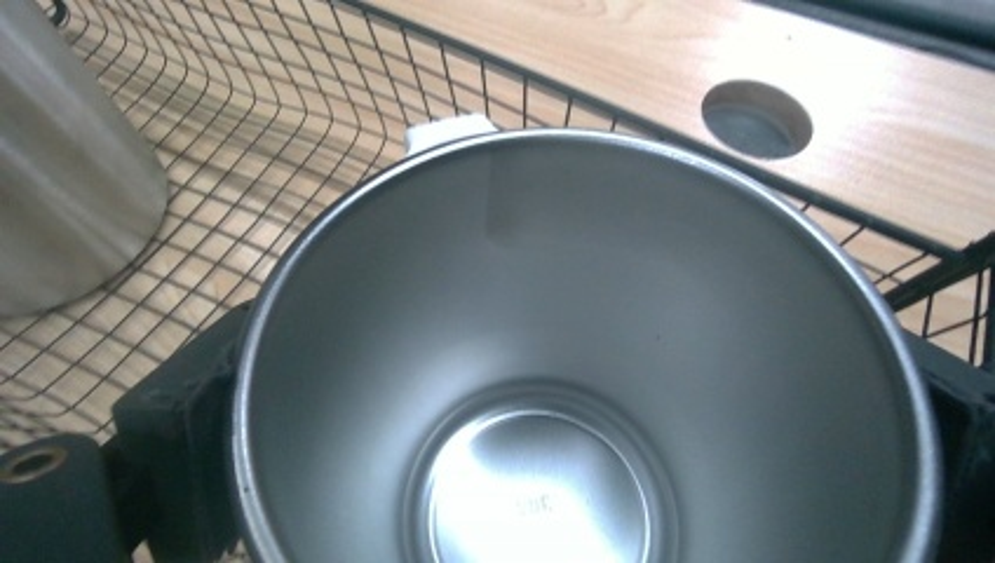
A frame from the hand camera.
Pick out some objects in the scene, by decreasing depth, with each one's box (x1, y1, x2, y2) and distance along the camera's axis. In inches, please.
1. black wire basket: [0, 0, 995, 453], 9.0 in
2. silver metal canister: [0, 0, 167, 317], 6.6 in

